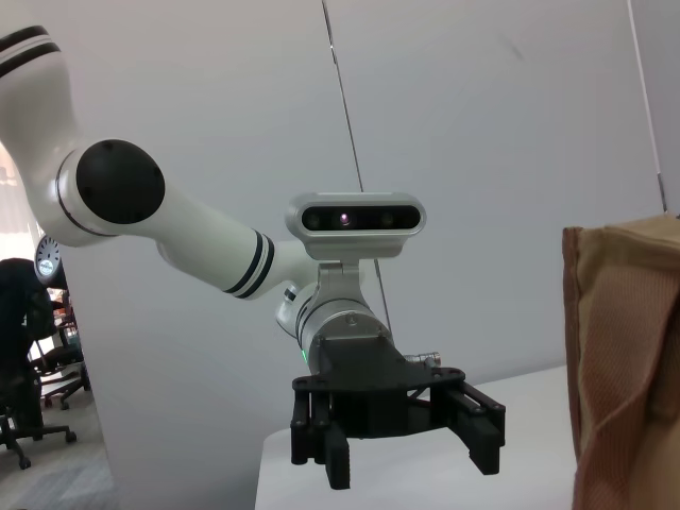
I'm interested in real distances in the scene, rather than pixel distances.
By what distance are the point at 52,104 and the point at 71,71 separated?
419 mm

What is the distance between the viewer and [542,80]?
2.873 feet

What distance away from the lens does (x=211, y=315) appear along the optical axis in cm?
85.2

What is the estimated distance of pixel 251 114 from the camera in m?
0.84

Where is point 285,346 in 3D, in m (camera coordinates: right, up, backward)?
(-0.083, -0.121, -0.862)

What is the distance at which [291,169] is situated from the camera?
85.1 cm

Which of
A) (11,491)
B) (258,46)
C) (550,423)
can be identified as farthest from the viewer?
(11,491)

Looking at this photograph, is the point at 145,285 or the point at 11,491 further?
the point at 11,491

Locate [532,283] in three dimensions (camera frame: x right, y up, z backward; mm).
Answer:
(255, -37, -887)

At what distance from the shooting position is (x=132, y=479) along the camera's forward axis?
851 millimetres

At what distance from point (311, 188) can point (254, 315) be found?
18.5 centimetres

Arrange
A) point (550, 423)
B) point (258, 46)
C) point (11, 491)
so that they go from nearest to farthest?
point (550, 423) < point (258, 46) < point (11, 491)

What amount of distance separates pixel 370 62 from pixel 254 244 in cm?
41.2

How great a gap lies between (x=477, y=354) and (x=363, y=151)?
1.042 feet

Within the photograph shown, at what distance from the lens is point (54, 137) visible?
17.91 inches

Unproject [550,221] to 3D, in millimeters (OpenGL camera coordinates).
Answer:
(279, 48, -886)

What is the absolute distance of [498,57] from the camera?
2.850 feet

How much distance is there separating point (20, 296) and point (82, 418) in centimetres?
101.0

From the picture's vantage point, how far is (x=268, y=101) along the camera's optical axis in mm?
845

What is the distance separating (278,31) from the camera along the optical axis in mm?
842

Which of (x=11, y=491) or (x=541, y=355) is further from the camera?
(x=11, y=491)

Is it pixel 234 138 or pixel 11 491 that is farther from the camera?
pixel 11 491

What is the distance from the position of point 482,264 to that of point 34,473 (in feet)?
9.15
